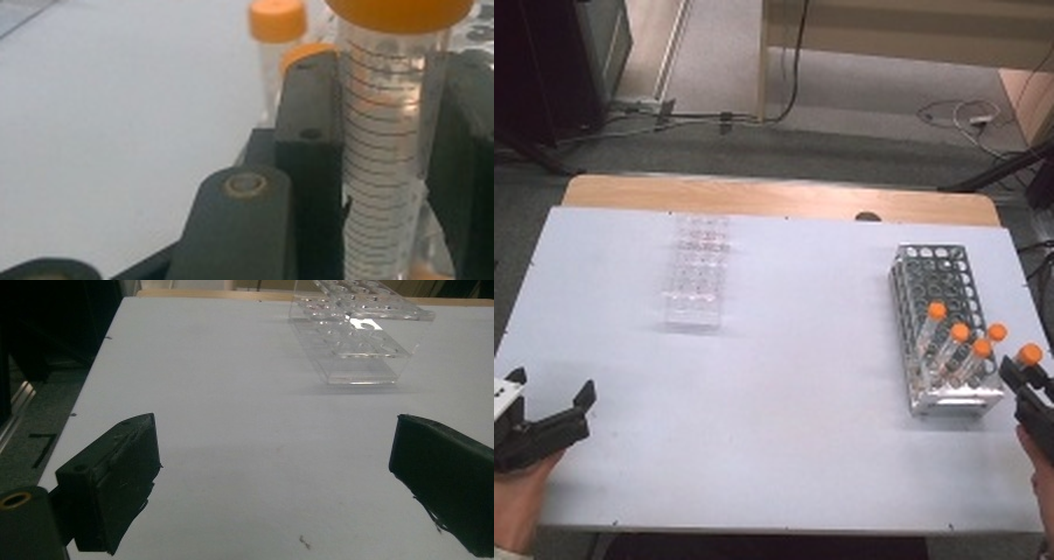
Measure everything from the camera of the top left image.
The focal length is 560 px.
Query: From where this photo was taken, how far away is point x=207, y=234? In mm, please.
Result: It's about 66 mm away.
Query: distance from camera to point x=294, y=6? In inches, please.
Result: Around 7.7 in.
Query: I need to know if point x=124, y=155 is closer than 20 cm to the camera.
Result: no
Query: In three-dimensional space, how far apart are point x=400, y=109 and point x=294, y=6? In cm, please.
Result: Roughly 12.7 cm.
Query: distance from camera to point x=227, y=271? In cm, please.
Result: I'd say 6.0 cm.
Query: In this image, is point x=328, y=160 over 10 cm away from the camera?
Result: no
